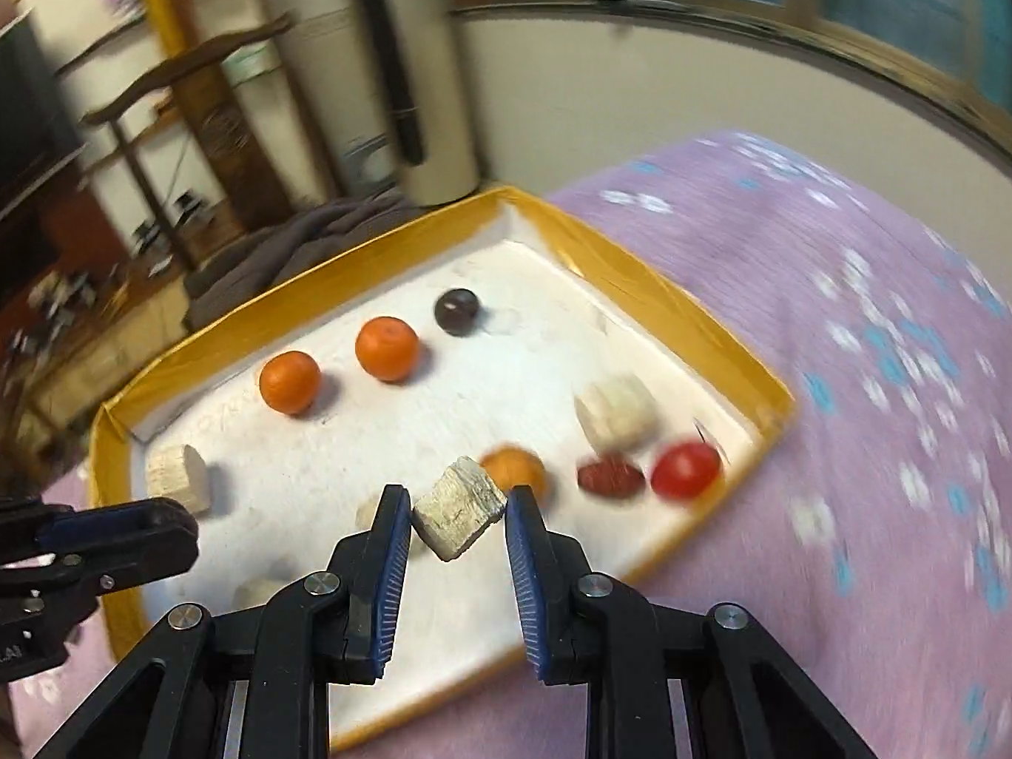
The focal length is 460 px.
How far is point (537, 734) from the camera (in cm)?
13.0
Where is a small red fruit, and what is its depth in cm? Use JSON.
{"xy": [686, 468], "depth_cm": 16.3}
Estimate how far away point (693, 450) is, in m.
0.165
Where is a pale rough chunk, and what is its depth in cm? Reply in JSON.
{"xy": [459, 510], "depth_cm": 11.3}
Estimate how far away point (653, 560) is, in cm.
13.5
